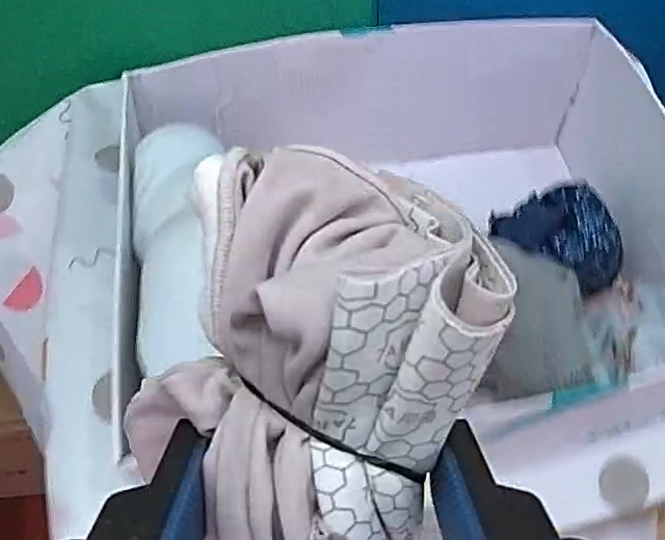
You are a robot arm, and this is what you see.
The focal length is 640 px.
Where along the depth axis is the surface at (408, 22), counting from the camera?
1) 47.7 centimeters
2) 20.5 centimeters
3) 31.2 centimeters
1)
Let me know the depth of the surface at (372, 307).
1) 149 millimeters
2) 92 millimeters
2)
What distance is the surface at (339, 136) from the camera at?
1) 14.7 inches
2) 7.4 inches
1)
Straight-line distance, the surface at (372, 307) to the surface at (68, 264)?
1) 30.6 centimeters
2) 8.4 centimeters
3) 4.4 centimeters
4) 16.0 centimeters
1)
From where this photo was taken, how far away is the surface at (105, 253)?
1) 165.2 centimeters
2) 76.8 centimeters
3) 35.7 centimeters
3)
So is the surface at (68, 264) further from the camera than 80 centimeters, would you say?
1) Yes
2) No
2)
